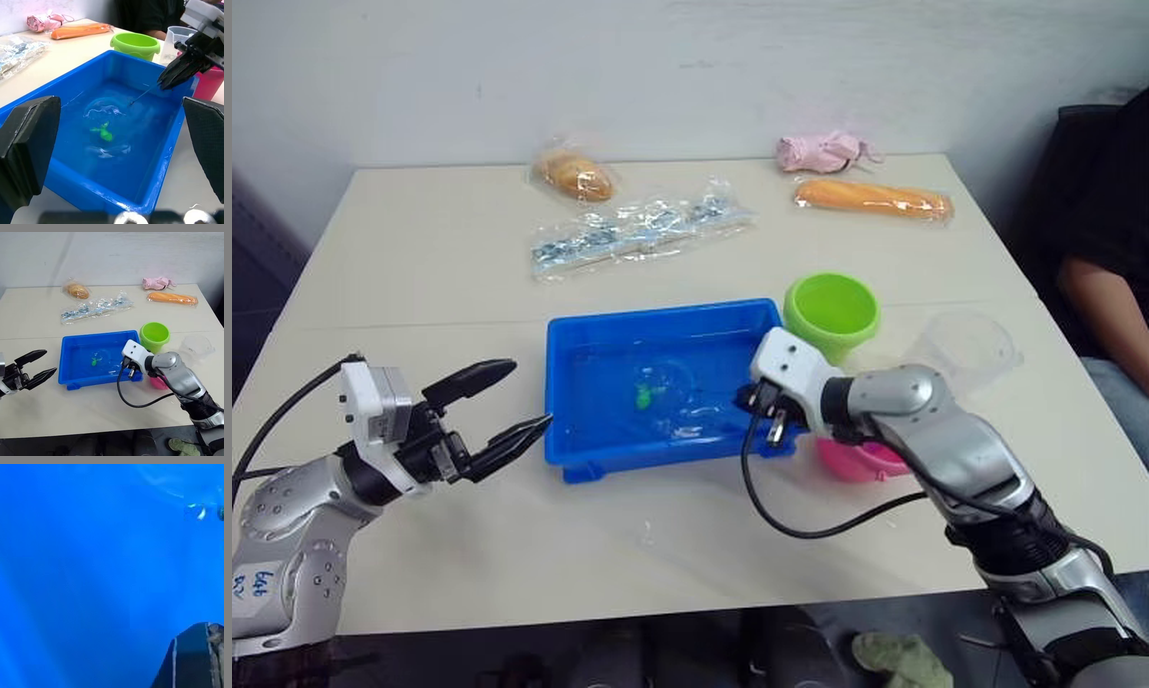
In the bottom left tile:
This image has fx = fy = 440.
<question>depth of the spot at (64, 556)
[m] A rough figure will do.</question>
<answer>It's roughly 0.16 metres from the lens.</answer>
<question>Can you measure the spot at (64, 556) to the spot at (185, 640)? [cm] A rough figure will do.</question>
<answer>About 9 centimetres, straight-line.</answer>
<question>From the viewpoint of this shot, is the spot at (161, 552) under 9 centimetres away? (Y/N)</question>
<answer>N</answer>
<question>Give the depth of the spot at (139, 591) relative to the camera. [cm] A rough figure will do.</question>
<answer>Approximately 15 centimetres.</answer>
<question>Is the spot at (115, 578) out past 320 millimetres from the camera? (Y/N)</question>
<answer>N</answer>
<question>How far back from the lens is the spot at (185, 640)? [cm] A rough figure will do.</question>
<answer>Around 8 centimetres.</answer>
